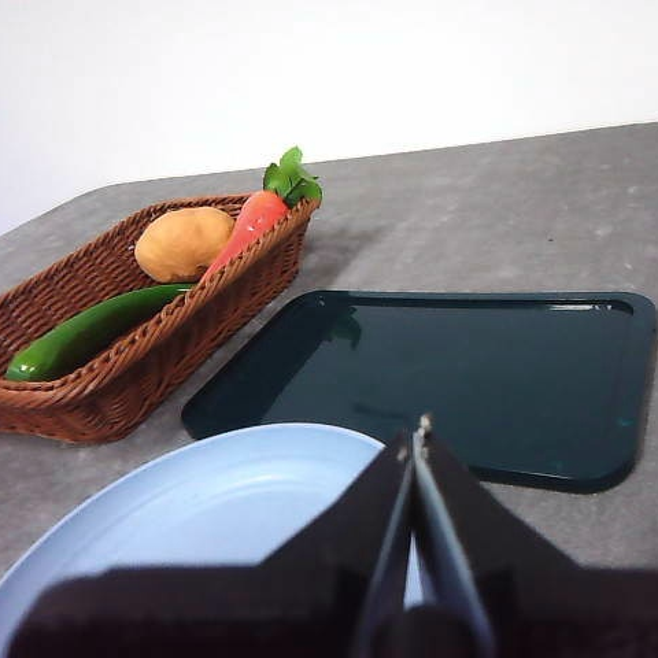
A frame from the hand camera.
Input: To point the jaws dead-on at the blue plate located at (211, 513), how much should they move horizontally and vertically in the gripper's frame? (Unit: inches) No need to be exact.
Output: 4 inches left, 5 inches down
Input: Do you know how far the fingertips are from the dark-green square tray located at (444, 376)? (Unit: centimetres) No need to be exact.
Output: 24 centimetres
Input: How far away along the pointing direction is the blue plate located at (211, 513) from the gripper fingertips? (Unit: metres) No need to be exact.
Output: 0.16 metres
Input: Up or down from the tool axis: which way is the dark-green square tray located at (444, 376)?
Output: down
